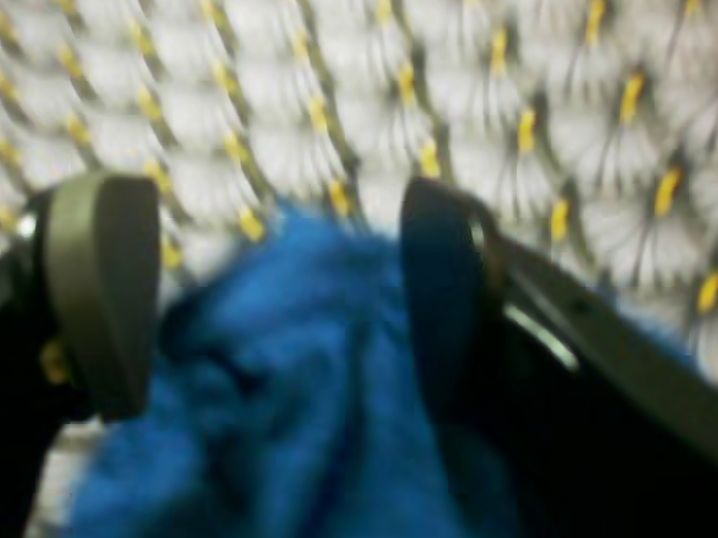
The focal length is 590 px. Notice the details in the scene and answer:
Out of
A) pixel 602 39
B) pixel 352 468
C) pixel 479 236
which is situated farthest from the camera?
pixel 602 39

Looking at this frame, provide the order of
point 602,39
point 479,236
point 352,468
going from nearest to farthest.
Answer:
1. point 479,236
2. point 352,468
3. point 602,39

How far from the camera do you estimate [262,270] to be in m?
0.164

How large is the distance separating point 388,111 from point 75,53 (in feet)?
0.376

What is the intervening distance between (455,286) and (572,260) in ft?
0.266

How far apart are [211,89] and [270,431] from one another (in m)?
0.109

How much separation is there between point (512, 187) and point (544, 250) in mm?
20

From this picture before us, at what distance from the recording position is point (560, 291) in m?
0.085

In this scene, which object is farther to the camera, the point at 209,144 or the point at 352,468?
the point at 209,144

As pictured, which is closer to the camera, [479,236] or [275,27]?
[479,236]

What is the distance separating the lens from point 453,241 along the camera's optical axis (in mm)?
94

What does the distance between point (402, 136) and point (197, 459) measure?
10.8 centimetres

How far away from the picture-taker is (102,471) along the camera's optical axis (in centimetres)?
15.8

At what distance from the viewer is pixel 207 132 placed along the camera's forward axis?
18.3cm

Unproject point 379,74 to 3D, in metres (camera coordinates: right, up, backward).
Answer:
(0.006, 0.059, -0.181)

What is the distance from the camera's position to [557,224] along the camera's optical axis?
16.6cm

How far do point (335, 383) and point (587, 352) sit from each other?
0.094 metres

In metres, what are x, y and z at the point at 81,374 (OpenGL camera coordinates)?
(-0.042, -0.016, -0.084)

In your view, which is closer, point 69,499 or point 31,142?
point 69,499

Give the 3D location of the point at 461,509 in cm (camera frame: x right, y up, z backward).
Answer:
(2.5, -6.0, -15.1)

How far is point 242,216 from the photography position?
0.175m

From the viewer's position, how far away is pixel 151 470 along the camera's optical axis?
0.155m

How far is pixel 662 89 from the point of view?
0.562ft
